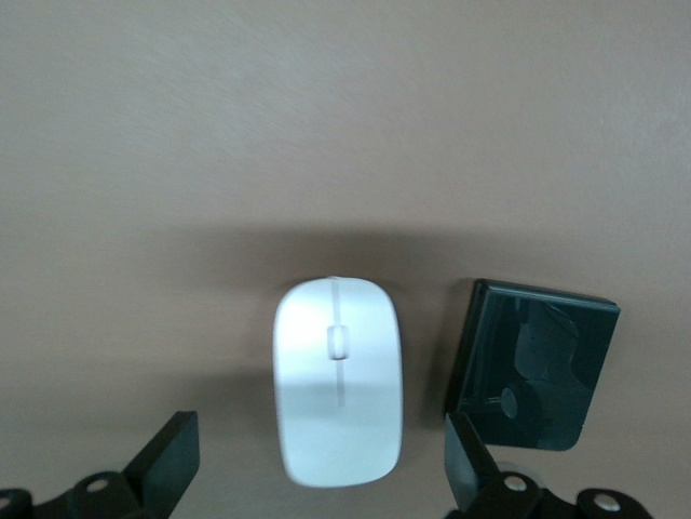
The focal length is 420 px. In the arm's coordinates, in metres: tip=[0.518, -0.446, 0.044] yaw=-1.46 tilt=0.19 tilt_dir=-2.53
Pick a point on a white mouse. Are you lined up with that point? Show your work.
White mouse: at (339, 378)
Spot straight below the gripper: (320, 380)
Gap right in the picture ~ 0.009 m
Gap up in the picture ~ 0.000 m
Picture right, in the arm's axes = (cos(yaw), sin(yaw)) = (cos(-1.46), sin(-1.46)) = (0.111, -0.994)
Picture up, in the arm's axes = (-sin(yaw), cos(yaw)) = (0.994, 0.111)
Move = gap right * picture right + gap up * picture up = 0.009 * (0.111, -0.994) + 0.000 * (0.994, 0.111) = (0.001, -0.009) m
Goal = tip + move = (0.518, -0.446) + (0.001, -0.009) = (0.519, -0.455) m
Distance to move = sqrt(0.001**2 + (-0.009)**2) = 0.009 m
Lined up (within 0.02 m)? 0.009 < 0.02, so yes
